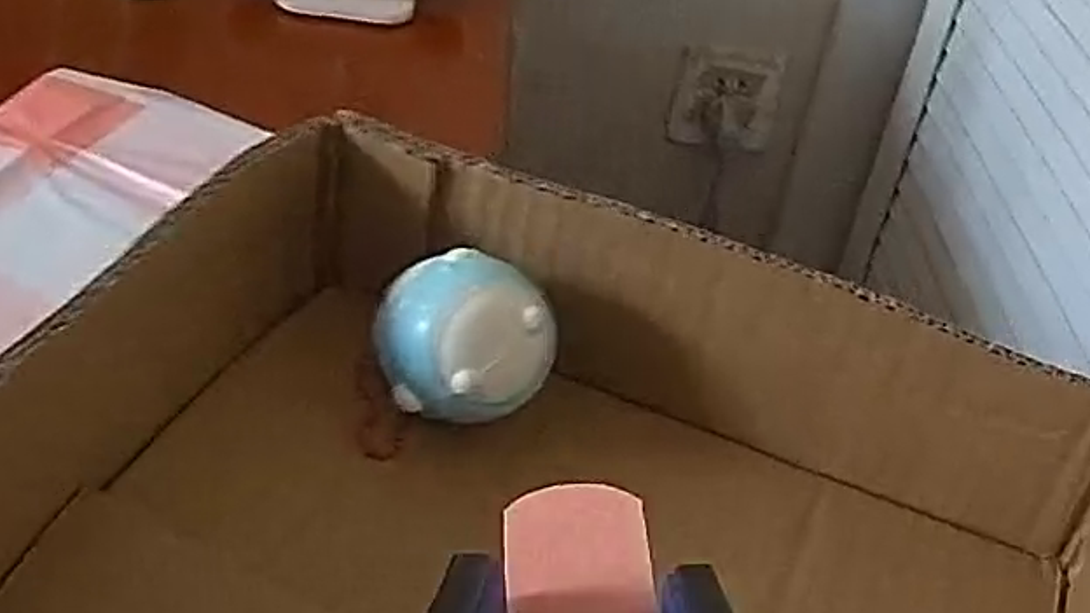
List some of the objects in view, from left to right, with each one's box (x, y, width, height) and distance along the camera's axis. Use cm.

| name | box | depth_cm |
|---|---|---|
| light blue ball | [374, 248, 183, 175] | 32.8 |
| white wall socket | [666, 47, 118, 105] | 103.4 |

